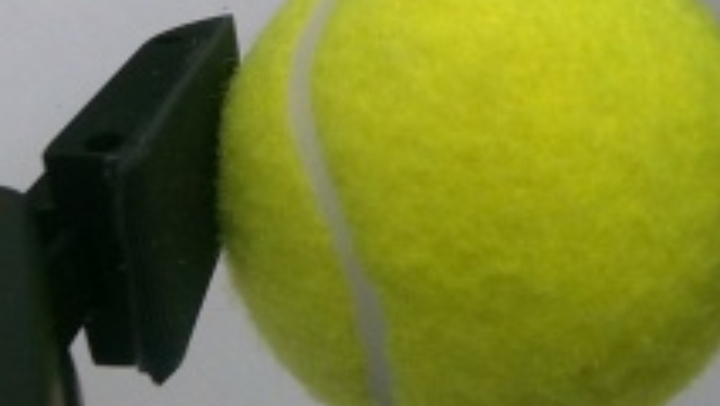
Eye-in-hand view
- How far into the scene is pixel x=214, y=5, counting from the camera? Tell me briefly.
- From the lens, pixel x=214, y=5 is about 31.5 centimeters away.
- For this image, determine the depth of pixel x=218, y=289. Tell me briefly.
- Pixel x=218, y=289 sits 24.6 centimeters from the camera.
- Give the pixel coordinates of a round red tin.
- The camera can't see the round red tin from here.
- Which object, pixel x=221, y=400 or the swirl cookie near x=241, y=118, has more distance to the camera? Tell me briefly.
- I don't see a swirl cookie.
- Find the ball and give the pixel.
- x=488, y=184
